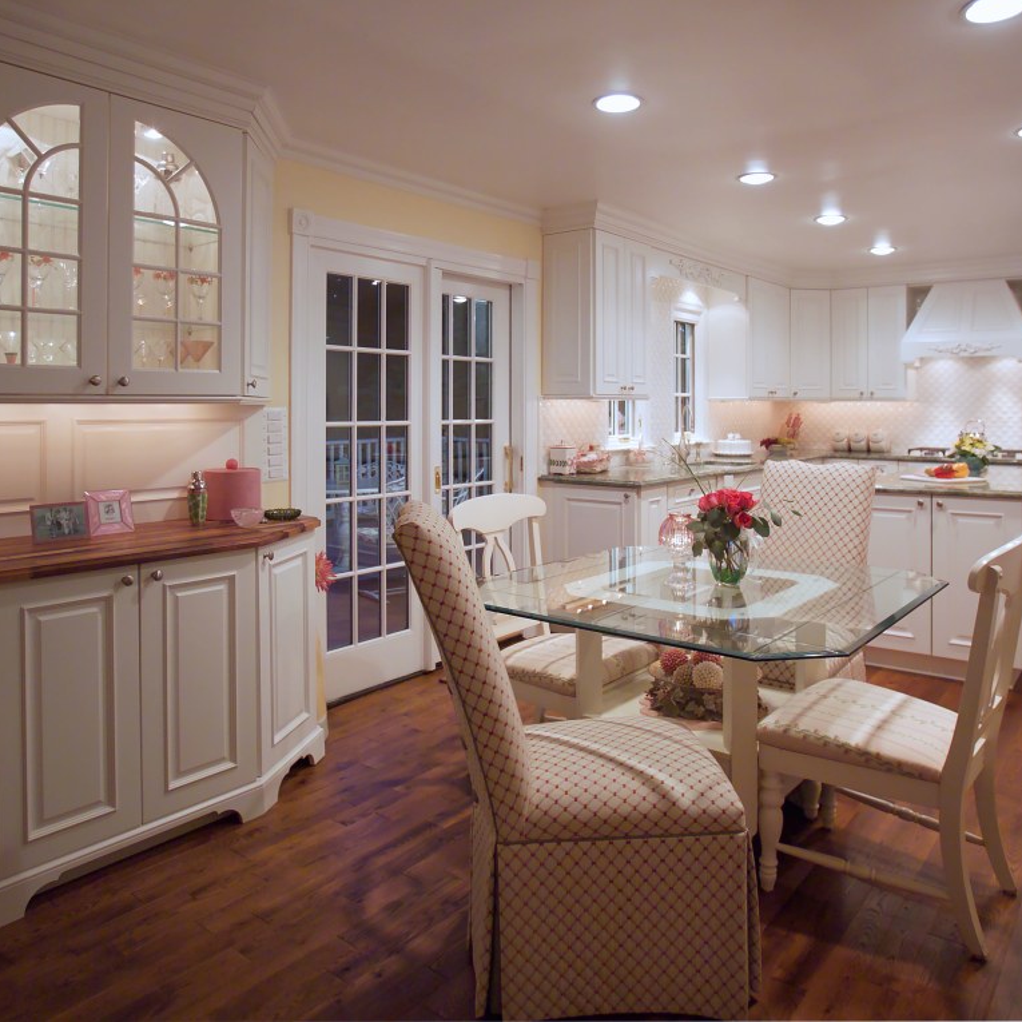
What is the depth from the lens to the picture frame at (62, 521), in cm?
261.7
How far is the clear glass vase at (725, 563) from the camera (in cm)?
258.2
